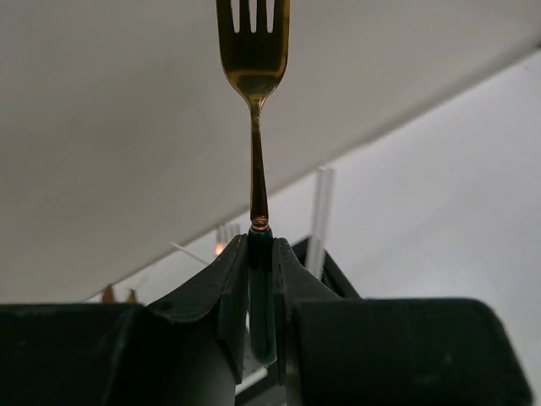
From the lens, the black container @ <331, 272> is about 31.4 cm away.
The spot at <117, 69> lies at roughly 30.9 cm from the camera.
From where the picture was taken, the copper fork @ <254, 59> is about 12.1 cm away.
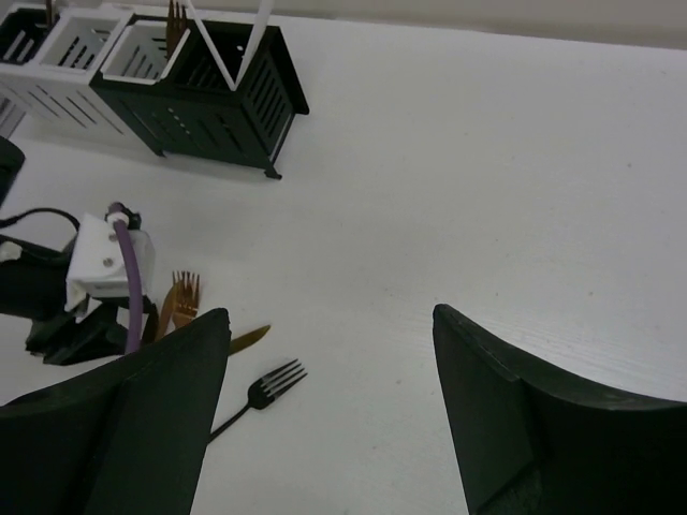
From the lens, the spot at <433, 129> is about 50.7 cm away.
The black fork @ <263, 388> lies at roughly 41.3 cm from the camera.
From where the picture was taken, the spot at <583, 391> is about 7.3 cm away.
